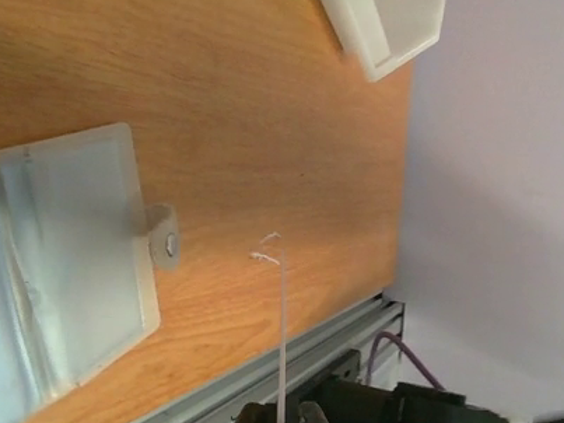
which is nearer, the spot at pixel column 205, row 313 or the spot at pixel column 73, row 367 the spot at pixel column 73, row 367
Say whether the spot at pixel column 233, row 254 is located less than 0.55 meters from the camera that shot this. yes
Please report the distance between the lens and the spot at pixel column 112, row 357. 0.245 meters
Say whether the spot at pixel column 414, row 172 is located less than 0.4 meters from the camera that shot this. no
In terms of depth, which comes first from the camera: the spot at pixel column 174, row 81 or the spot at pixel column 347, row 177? the spot at pixel column 174, row 81
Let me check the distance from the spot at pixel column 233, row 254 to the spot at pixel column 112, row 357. 0.118 meters
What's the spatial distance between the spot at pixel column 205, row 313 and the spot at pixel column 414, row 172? 0.489 meters
